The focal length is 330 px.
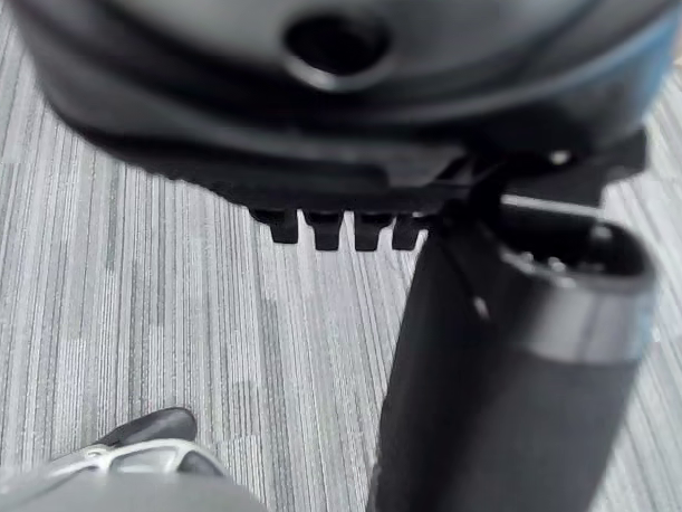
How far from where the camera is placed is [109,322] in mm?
537

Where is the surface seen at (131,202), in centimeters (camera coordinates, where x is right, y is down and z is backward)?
(-36.5, -9.1, -60.1)

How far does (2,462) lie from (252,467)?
34.0 cm

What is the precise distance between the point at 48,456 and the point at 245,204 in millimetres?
637

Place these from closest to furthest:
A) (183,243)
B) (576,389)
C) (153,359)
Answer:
(576,389) < (153,359) < (183,243)

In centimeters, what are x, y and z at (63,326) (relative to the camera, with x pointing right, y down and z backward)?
(-42.6, 11.0, -52.2)

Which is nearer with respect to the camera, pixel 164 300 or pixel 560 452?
pixel 560 452

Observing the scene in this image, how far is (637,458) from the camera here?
0.668 m

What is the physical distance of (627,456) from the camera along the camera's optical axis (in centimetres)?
66.2

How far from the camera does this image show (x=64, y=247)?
555 millimetres

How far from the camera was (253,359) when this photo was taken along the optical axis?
0.567 metres

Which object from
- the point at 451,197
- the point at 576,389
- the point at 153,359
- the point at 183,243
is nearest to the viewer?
the point at 576,389

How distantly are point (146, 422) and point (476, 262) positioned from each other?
58.3cm

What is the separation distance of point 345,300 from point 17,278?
523mm

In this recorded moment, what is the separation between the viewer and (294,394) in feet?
1.850

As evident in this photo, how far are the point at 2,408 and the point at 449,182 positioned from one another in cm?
69.1

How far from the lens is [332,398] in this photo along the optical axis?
1.887 feet

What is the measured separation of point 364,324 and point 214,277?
283 millimetres

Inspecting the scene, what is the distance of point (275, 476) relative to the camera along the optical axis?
0.517m

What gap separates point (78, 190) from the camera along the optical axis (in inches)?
23.10

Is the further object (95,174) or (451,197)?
(95,174)

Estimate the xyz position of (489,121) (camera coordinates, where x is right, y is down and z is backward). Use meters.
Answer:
(0.019, -0.017, -0.043)
